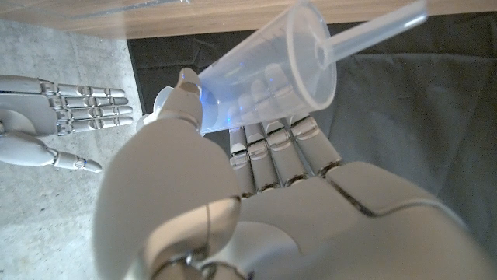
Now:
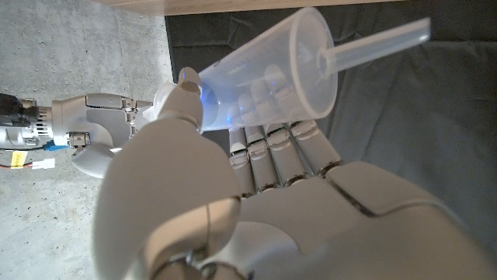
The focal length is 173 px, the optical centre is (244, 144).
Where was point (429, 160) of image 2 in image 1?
[376, 151]
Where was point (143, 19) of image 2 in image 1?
[103, 42]
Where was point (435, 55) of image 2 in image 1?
[365, 65]
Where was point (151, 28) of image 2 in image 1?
[113, 51]
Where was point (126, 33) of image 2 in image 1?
[84, 57]
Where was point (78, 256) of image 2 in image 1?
out of view
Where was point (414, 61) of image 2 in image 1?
[351, 71]
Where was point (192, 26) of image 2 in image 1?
[156, 49]
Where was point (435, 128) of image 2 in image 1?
[375, 124]
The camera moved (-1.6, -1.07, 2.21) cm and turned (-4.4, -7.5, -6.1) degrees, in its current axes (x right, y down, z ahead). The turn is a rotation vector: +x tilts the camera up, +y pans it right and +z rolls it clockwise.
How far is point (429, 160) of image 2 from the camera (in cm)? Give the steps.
Match in image 1: (376, 151)
Lens distortion: small
With the camera's turn undone = (376, 151) rotated by (4.4, 7.5, 6.1) degrees = (414, 155)
Shift in x = 414 - 429 = -15 px
Pixels from centre = 414 - 244 = 170 px
Depth = (focal length * move right - pixels from centre * move ahead) / shift = (173 * (-1.6) - 170 * 2.21) / (-15) = (-276.8 - 375.7) / (-15) = -652.5 / (-15) = 43.5 cm
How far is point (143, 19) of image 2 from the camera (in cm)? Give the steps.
Match in image 1: (103, 42)
Lens distortion: small, but non-square pixels can throw off triangulation
Depth by eye ~ 77.2 cm
